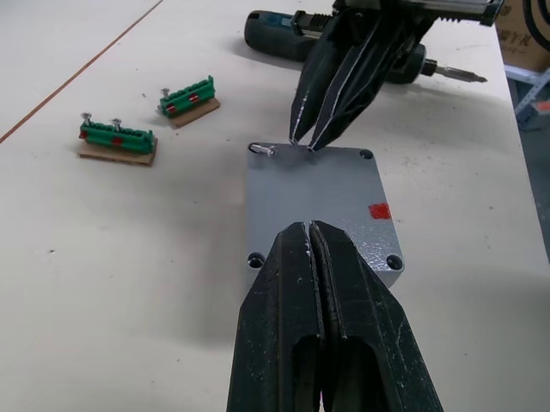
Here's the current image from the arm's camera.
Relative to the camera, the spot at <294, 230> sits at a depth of 8.5 cm.
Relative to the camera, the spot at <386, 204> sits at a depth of 16.1 cm.
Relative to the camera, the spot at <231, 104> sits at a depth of 29.4 cm.
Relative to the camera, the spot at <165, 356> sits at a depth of 17.1 cm.
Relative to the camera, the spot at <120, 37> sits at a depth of 33.9 cm.
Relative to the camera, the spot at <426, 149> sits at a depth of 28.6 cm.
